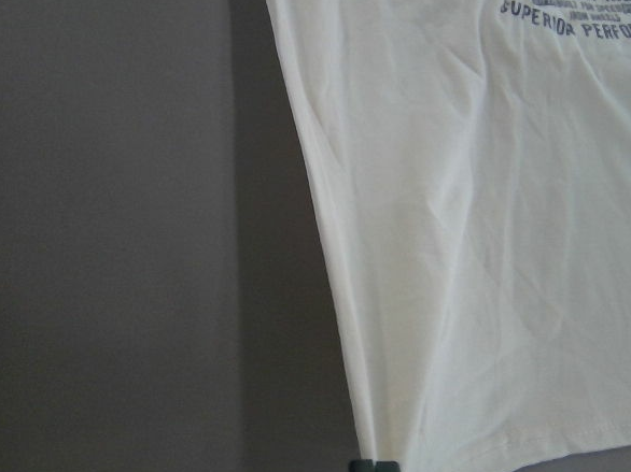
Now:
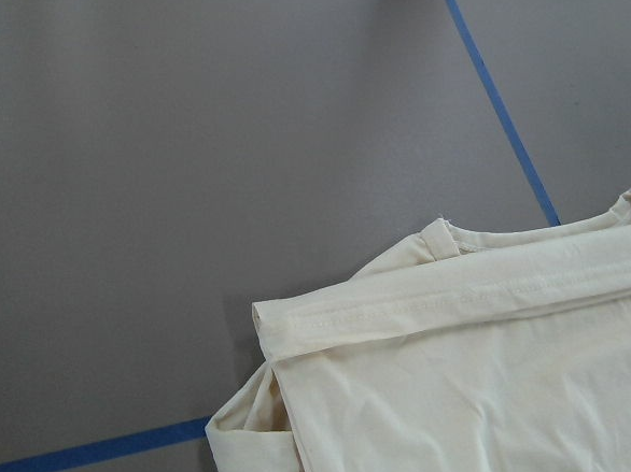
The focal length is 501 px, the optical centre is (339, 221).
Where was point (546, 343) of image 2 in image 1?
out of view
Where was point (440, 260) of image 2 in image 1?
out of view
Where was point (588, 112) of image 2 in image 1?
out of view
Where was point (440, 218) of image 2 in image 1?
out of view
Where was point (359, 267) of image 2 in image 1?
out of view
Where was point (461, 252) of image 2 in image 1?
out of view
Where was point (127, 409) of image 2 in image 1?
out of view
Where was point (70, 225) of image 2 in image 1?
out of view
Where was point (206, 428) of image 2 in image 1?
out of view
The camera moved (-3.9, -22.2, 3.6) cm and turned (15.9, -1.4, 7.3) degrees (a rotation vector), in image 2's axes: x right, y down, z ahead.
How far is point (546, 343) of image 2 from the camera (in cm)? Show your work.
In image 1: out of view, so can't triangulate
Depth: about 32.4 cm
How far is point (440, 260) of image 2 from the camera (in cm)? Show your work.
In image 1: out of view, so can't triangulate
Depth: about 33.2 cm
